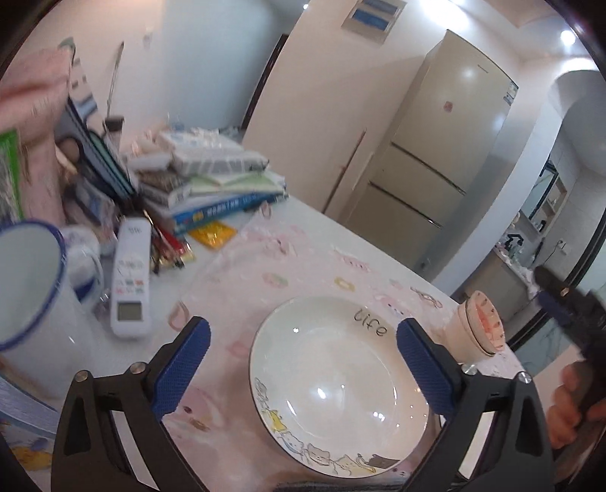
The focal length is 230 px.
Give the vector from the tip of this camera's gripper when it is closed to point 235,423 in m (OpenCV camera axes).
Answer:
(-0.053, 0.103, 0.015)

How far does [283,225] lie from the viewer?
41.6 centimetres

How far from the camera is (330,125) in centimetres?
146.1

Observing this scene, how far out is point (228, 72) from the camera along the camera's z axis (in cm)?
237.6

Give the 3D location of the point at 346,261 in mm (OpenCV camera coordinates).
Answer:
(81, 16, 414)

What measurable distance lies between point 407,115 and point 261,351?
3.940 feet

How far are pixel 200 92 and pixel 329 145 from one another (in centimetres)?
203.0

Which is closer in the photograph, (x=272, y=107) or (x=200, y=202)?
(x=200, y=202)

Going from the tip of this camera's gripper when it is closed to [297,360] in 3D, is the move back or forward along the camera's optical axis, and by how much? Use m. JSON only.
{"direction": "forward", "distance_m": 0.089}

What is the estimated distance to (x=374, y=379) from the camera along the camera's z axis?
235 millimetres

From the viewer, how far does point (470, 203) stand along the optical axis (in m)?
1.312

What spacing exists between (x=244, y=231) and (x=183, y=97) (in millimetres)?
2748

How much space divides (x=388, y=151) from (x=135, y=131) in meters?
2.326

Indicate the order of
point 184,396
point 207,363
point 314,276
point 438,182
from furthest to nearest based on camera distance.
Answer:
point 438,182, point 314,276, point 207,363, point 184,396

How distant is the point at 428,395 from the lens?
0.072m

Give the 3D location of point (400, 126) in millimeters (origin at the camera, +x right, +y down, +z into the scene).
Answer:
(493, -625, 962)

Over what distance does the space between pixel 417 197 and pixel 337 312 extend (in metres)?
1.085

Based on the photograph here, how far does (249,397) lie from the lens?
0.556 feet

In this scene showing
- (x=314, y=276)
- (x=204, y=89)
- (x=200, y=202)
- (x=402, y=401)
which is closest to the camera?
(x=402, y=401)

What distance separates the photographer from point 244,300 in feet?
0.829

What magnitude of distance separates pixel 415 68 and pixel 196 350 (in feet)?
6.145

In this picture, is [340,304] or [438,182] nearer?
[340,304]

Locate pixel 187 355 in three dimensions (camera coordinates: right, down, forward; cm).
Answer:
(-4.9, 4.4, 8.4)

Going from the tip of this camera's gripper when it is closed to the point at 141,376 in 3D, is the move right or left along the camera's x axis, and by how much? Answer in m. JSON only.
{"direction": "left", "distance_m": 0.056}

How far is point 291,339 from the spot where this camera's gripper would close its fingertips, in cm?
11.8

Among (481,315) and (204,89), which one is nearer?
(481,315)

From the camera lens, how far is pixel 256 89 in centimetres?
320.5
